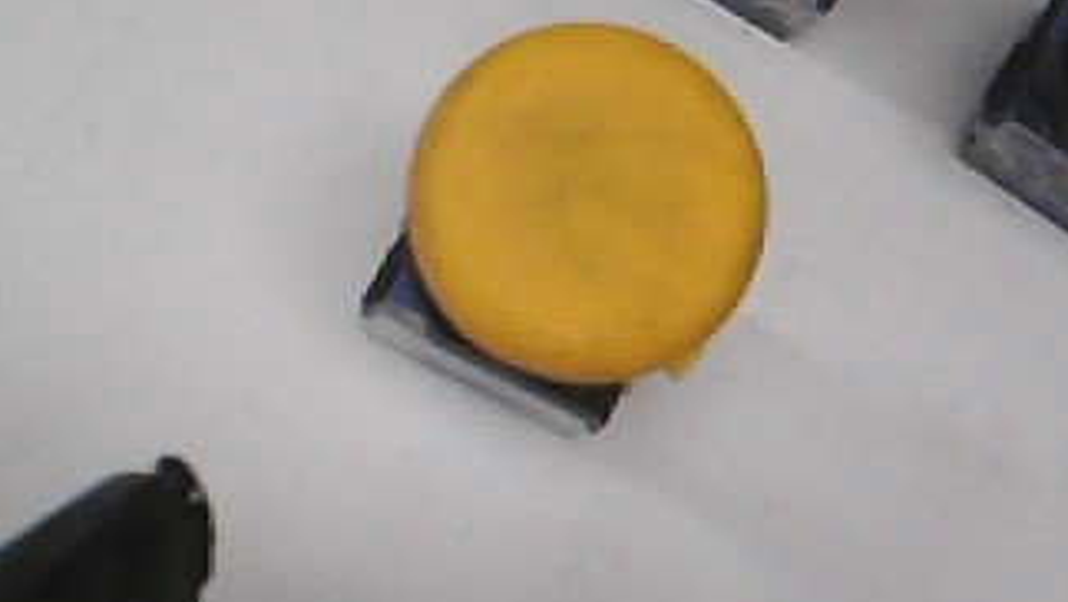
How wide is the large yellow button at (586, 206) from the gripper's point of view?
0.037 m.

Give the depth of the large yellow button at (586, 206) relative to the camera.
0.168 m.

